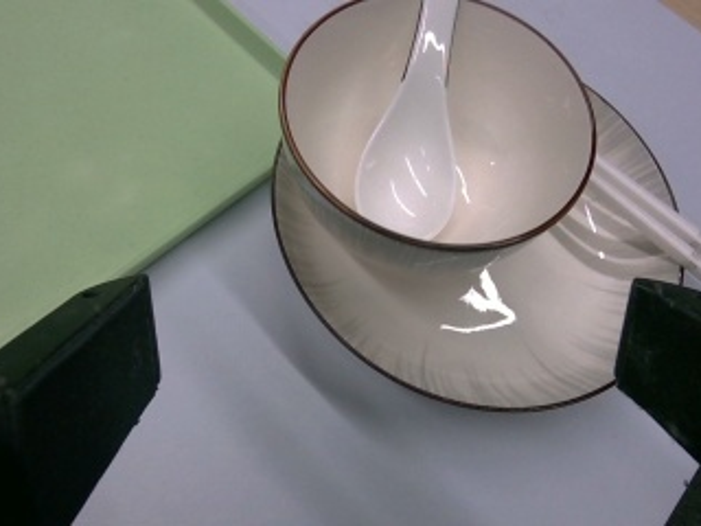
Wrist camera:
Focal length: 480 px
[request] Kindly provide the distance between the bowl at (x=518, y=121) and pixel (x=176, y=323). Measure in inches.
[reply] around 6.7 inches
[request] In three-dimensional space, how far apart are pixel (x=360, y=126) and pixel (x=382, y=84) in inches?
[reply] around 0.8 inches
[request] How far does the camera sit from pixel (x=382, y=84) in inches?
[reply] around 8.1 inches
